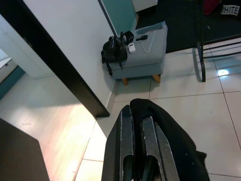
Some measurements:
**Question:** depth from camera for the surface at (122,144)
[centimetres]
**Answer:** About 7.0 centimetres.

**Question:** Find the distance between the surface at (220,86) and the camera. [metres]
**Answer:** Its depth is about 1.042 metres.

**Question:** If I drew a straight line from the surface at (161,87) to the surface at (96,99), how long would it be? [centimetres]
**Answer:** Straight line: 51.8 centimetres.

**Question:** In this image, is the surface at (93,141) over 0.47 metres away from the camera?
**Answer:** Yes.

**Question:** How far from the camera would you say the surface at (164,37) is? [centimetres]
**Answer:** I'd say 115.6 centimetres.

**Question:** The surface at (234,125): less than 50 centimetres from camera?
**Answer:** No.

